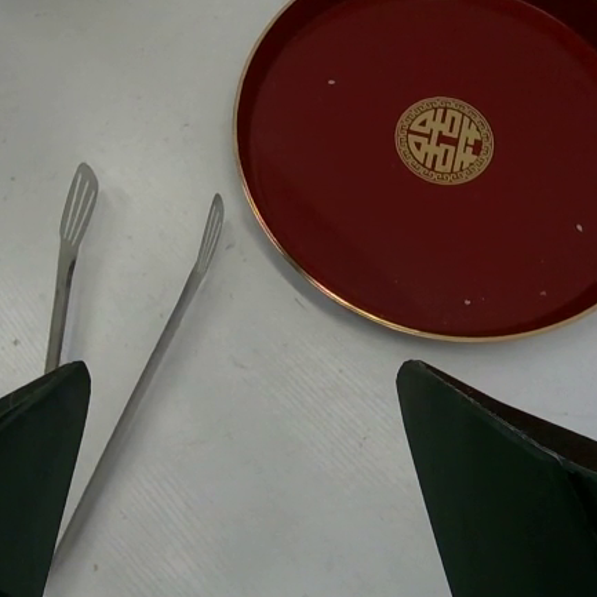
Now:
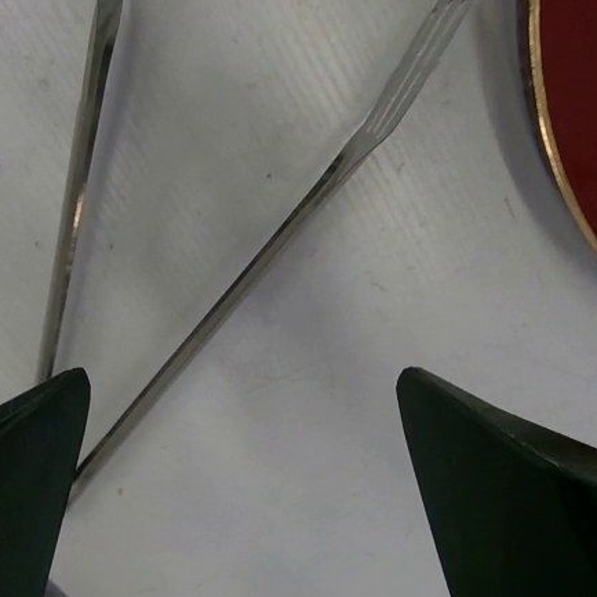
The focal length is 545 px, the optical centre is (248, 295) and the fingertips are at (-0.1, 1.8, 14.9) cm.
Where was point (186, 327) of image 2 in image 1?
[126, 397]
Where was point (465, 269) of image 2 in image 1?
[288, 344]
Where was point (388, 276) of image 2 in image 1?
[243, 358]
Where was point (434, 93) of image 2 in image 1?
[236, 256]
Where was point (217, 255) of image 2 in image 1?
[137, 361]
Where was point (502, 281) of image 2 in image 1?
[314, 346]
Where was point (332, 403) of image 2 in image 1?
[234, 455]
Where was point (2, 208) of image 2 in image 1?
[18, 363]
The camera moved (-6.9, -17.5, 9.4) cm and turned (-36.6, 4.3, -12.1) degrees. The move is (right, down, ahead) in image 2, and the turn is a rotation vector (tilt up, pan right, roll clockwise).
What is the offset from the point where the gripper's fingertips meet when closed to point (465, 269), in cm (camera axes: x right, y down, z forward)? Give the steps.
Same point in image 1: (288, 344)
Lens distortion: small
Corrected for the turn = (288, 344) rotated by (36.6, -4.3, 12.1) degrees = (278, -31)
Parallax in y = -31 - 269 = -300 px
Pixels from centre = -31 - 295 = -326 px
Depth = (focal length * move down - pixels from centre * move ahead) / parallax = (545 * (-17.5) - (-326) * 9.4) / (-300) = (-9537.5 - (-3064.4)) / (-300) = -6473.1 / (-300) = 21.6 cm
Right of the camera = (x - centre x) * depth / focal length = (465 - 248) * 21.6 / 545 = 8.6 cm
Down from the camera = (y - centre y) * depth / focal length = (269 - 295) * 21.6 / 545 = -1.0 cm
From the fingertips = (right, down, depth) - fingertips = (8.6, -1.0, 21.6) - (-0.1, 1.8, 14.9) = (8.7, -2.8, 6.7) cm
Between the fingers? no
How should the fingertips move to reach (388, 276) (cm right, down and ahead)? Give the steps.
Same point in image 1: (243, 358)
Lens distortion: small
Corrected for the turn = (243, 358) rotated by (36.6, -4.3, 12.1) degrees = (224, -25)
Parallax in y = -25 - 276 = -301 px
Pixels from centre = -25 - 295 = -320 px
Depth = (focal length * move down - pixels from centre * move ahead) / parallax = (545 * (-17.5) - (-320) * 9.4) / (-301) = (-9537.5 - (-3008)) / (-301) = -6529.5 / (-301) = 21.7 cm
Right of the camera = (x - centre x) * depth / focal length = (388 - 248) * 21.7 / 545 = 5.6 cm
Down from the camera = (y - centre y) * depth / focal length = (276 - 295) * 21.7 / 545 = -0.8 cm
From the fingertips = (right, down, depth) - fingertips = (5.6, -0.8, 21.7) - (-0.1, 1.8, 14.9) = (5.7, -2.6, 6.8) cm
Between the fingers? no
